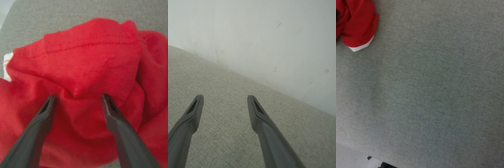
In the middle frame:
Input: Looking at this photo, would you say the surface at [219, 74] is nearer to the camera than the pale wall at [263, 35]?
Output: yes
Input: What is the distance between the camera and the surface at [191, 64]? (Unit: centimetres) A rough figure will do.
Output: 32 cm or so.
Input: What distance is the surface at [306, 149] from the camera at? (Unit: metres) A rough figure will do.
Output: I'd estimate 0.16 m.
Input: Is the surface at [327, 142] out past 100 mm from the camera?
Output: yes
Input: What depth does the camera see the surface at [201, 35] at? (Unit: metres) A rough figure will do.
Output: Somewhere near 0.51 m.
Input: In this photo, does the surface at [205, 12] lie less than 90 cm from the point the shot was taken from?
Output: yes
